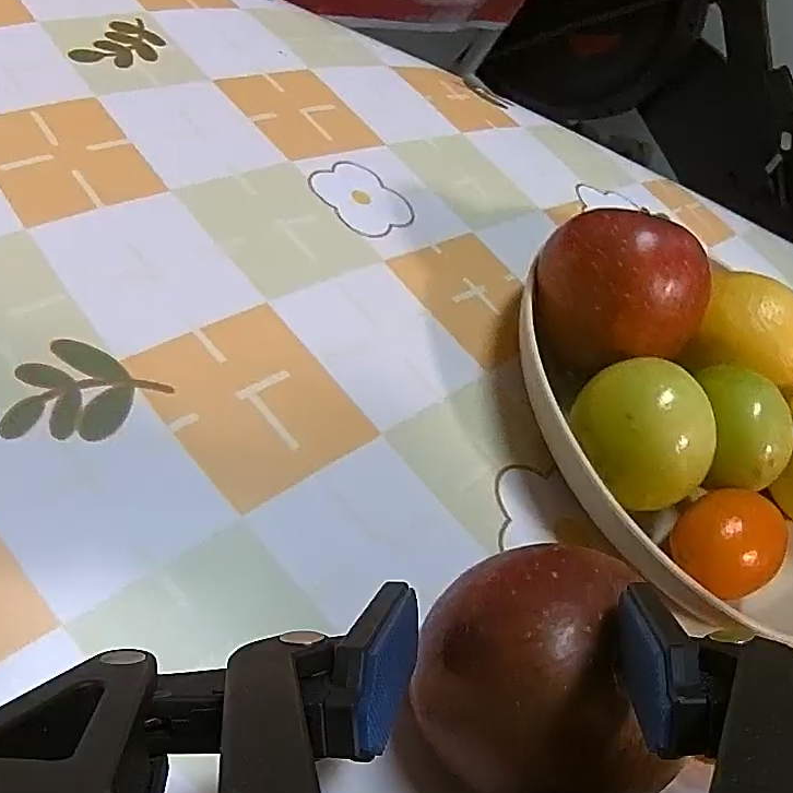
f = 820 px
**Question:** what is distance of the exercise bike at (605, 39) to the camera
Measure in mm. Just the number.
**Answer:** 1287

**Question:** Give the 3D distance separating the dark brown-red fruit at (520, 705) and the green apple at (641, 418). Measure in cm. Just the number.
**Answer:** 11.8

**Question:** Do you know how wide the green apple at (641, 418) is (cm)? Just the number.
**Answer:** 4.2

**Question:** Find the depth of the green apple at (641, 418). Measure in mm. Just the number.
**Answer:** 244

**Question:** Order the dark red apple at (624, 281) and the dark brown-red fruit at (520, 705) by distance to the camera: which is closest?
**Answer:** dark brown-red fruit

